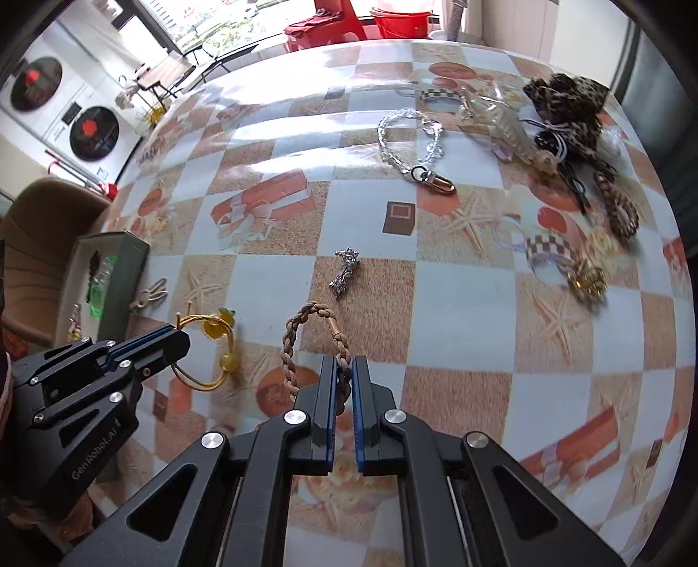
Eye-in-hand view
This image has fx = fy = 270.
Need depth of point x=210, y=308 from the camera. Give it in metres. No need to be exact. Answer in a sentence. Answer: I'd say 0.19 meters.
Which is farther away in this picture, point x=494, y=252 or point x=169, y=223? Answer in a sentence. Answer: I'd go with point x=169, y=223.
What's the distance from my viewpoint to point x=139, y=404 in metres? No need to be exact. Tell me briefly. Answer: About 0.19 meters from the camera.
how far is point x=494, y=252 from point x=526, y=202 in real life
Give it in metres. No need to be exact. Answer in a sentence. Answer: I get 0.05 meters.
Estimate how far from the lens point x=159, y=196 is. Give it in metres. No need to be exact. Answer in a sentence. Answer: That's 0.26 meters.
